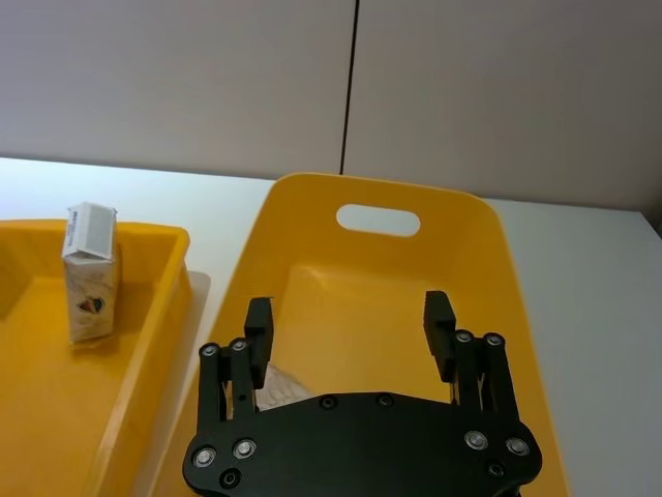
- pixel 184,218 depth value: 486 millimetres
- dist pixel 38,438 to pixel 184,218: 259 millimetres
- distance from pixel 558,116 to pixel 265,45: 340 millimetres
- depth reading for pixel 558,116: 465 millimetres
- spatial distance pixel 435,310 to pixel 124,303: 330 millimetres
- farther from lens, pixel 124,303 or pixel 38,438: pixel 124,303
